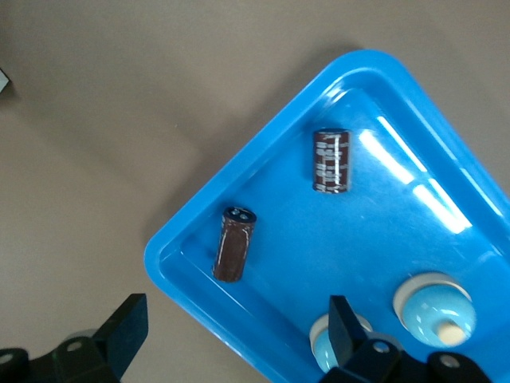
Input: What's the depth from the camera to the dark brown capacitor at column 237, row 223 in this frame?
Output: Somewhere near 24.9 cm.
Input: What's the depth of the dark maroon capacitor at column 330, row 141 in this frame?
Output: Somewhere near 22.4 cm.
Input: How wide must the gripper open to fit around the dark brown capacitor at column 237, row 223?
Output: Something like 2.4 cm.
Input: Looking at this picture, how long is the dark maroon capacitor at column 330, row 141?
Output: That's around 4.8 cm.
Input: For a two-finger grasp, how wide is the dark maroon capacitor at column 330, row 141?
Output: I'd say 2.4 cm.
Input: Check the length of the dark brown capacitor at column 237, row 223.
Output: Best guess, 6.5 cm.
